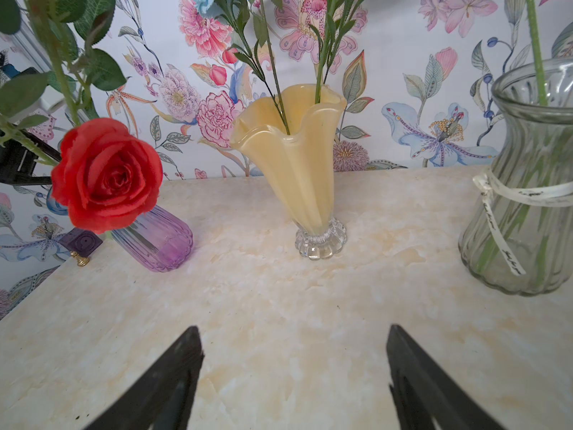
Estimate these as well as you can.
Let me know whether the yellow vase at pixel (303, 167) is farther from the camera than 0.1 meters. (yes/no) Yes.
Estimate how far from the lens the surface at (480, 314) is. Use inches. 11.0 inches.
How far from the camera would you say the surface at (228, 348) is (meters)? 0.348 meters.
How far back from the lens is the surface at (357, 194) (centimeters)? 48.2 centimeters.
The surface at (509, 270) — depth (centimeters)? 25.5 centimeters.
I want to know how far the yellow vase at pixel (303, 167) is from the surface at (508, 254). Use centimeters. 23.2 centimeters.
